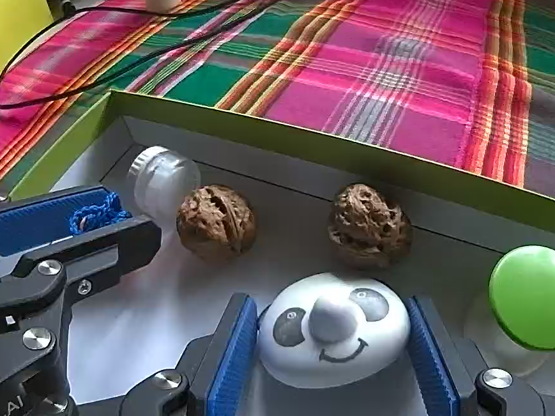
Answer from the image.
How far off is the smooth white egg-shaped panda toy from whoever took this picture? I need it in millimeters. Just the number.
100
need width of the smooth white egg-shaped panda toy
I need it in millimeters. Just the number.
44
